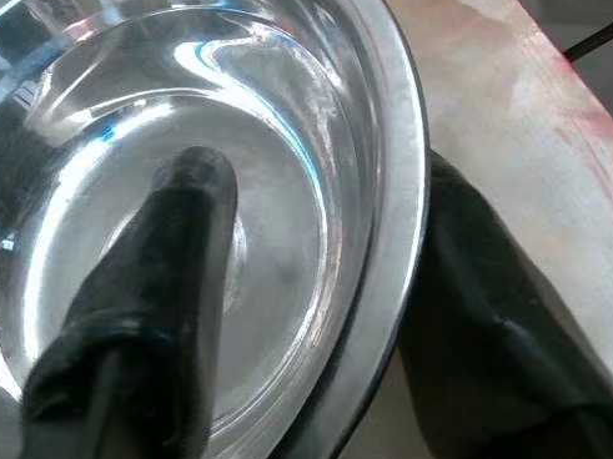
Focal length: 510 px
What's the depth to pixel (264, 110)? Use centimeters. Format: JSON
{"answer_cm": 13.3}
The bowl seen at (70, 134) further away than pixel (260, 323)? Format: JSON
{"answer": true}
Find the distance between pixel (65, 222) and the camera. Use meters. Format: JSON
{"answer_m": 0.149}
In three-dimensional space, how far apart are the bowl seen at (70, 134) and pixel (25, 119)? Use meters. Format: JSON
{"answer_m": 0.014}
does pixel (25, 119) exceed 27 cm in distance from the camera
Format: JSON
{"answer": false}
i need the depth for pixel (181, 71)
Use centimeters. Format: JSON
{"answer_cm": 14.1}
